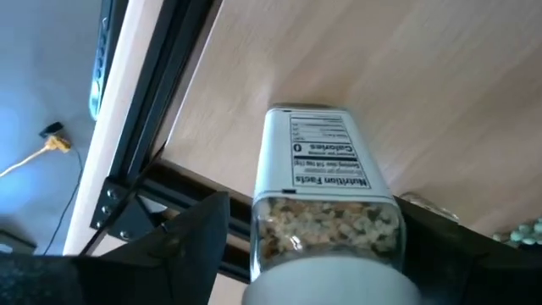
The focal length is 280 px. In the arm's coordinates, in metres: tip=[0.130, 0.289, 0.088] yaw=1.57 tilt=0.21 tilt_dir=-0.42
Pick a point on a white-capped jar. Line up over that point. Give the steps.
White-capped jar: at (326, 213)
Going straight down, the gripper lands at: (299, 143)
Error right in the image ≈ 0.007 m
Error up in the image ≈ 0.022 m (measured in the arm's xy plane; from this camera angle, the point appears below the landing spot)
Image right, in the arm's axes = (cos(yaw), sin(yaw)) = (cos(1.57), sin(1.57)) = (0.001, 1.000)
Image up, in the arm's axes = (-sin(yaw), cos(yaw)) = (-1.000, 0.001)
Move = error right × image right + error up × image up = 0.007 × (0.001, 1.000) + 0.022 × (-1.000, 0.001) = (-0.022, 0.007) m
Target = tip + move = (0.130, 0.289) + (-0.022, 0.007) = (0.108, 0.296) m
Distance to move = √((-0.022)² + 0.007²) = 0.023 m
Already lined up (within 0.02 m)? 0.023 ≥ 0.02, so no
